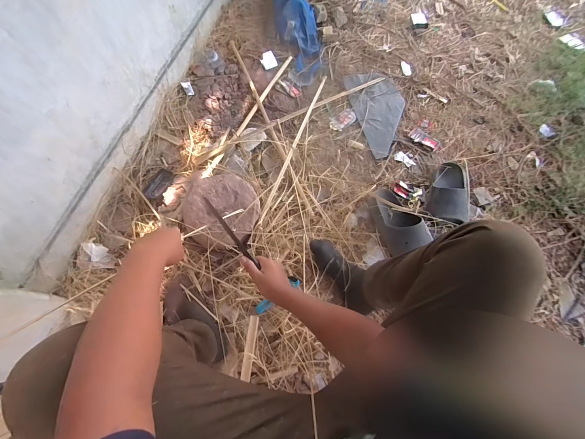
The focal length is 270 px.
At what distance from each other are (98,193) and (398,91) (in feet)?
3.557

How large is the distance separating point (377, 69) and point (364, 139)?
342 millimetres

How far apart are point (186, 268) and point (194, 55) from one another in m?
0.785

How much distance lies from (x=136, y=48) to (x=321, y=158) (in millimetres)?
622

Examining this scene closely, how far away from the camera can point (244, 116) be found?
0.992 m

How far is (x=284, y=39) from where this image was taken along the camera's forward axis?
3.640 feet

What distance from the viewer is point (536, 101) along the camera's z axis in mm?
994

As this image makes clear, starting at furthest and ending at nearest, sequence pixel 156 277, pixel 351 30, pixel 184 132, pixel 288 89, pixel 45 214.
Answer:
1. pixel 351 30
2. pixel 288 89
3. pixel 184 132
4. pixel 45 214
5. pixel 156 277

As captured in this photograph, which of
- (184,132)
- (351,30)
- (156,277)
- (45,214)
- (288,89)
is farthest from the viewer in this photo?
(351,30)

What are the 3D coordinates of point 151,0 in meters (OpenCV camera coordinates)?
(-0.385, -0.598, 0.744)

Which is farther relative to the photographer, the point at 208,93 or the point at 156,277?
the point at 208,93

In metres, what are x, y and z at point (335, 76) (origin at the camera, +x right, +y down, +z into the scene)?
(0.172, -0.567, 1.080)

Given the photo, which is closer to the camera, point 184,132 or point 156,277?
point 156,277

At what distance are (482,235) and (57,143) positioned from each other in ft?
2.778

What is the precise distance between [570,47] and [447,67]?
0.498 meters

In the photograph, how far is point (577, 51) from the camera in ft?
3.509

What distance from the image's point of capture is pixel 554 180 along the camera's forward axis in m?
0.856

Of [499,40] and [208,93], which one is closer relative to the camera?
[208,93]

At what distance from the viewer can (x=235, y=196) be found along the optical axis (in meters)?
0.776

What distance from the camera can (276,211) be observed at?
32.81 inches

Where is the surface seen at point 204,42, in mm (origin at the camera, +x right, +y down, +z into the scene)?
(-327, -662, 1016)

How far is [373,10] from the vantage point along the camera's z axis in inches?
47.20

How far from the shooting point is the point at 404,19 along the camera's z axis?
1.178 m
